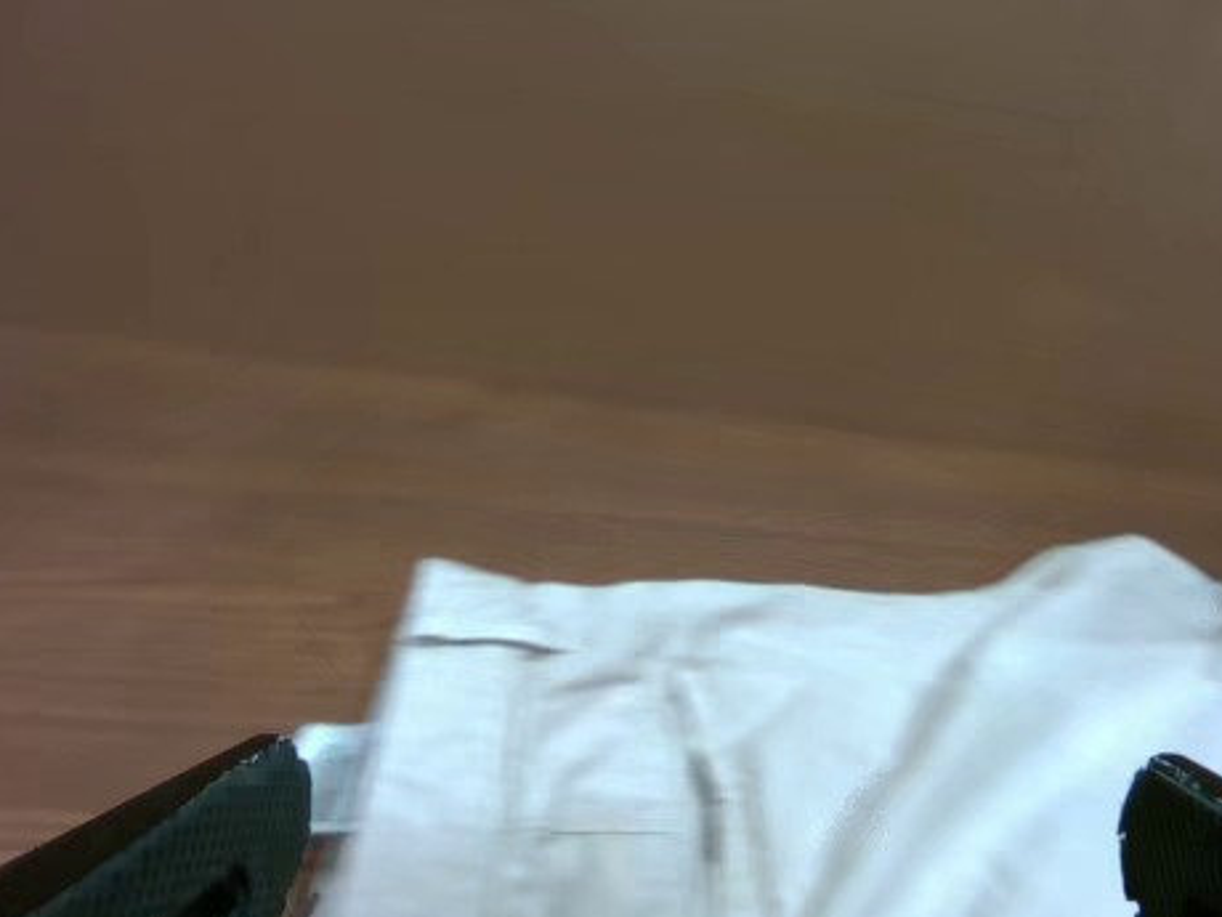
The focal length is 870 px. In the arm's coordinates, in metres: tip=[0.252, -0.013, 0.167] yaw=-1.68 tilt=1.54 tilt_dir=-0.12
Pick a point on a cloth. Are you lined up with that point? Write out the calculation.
Cloth: at (705, 766)
Where the gripper would land if it went straight down: below the picture
Error right in the picture ≈ 0.024 m
Error up in the picture ≈ 0.137 m
Picture right, in the arm's axes = (cos(yaw), sin(yaw)) = (cos(-1.68), sin(-1.68)) = (-0.109, -0.994)
Picture up, in the arm's axes = (-sin(yaw), cos(yaw)) = (0.994, -0.109)
Move = error right × picture right + error up × picture up = 0.024 × (-0.109, -0.994) + 0.137 × (0.994, -0.109) = (0.134, -0.039) m
Target = tip + move = (0.252, -0.013) + (0.134, -0.039) = (0.386, -0.052) m
Distance to move = √(0.134² + (-0.039)²) = 0.140 m
Lined up (within 0.02 m)? 0.140 ≥ 0.02, so no
